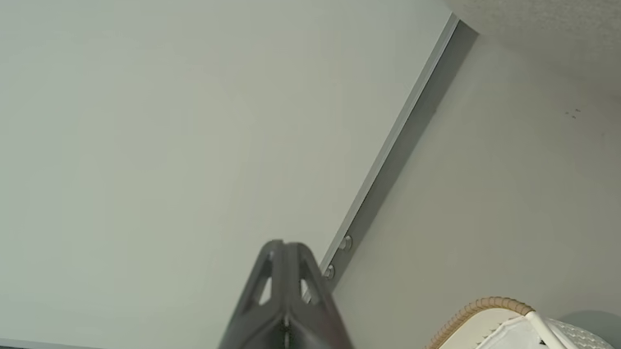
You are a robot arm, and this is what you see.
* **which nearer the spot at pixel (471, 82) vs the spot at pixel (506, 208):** The spot at pixel (506, 208)
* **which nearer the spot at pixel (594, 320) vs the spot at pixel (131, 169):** The spot at pixel (594, 320)
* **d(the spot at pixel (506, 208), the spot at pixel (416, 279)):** 21.0 centimeters
